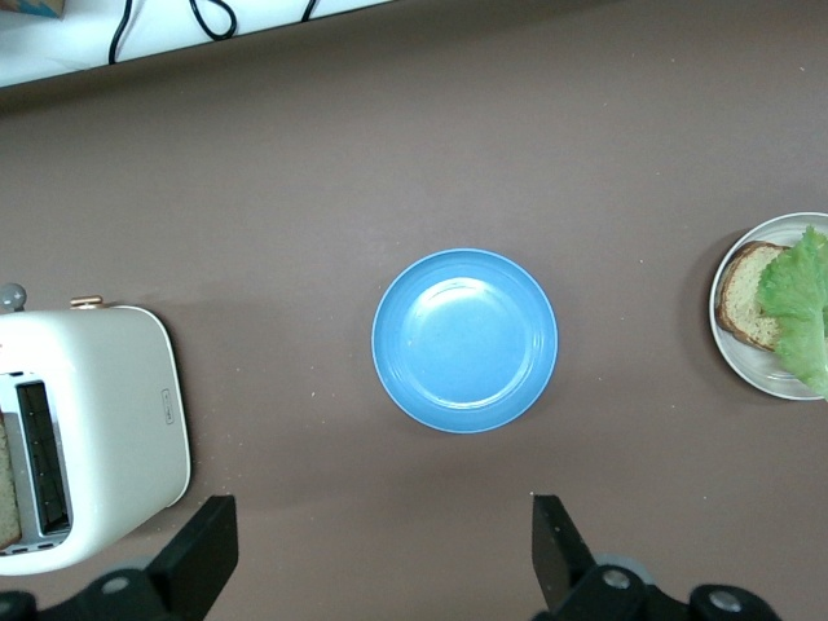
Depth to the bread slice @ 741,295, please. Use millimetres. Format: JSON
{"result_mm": 527}

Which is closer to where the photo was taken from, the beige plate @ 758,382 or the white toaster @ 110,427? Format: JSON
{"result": "white toaster"}

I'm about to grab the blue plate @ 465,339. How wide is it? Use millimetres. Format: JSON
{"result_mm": 200}

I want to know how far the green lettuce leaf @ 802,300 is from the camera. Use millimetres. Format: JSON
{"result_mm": 500}

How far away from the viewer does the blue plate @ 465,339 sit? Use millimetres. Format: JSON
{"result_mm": 554}

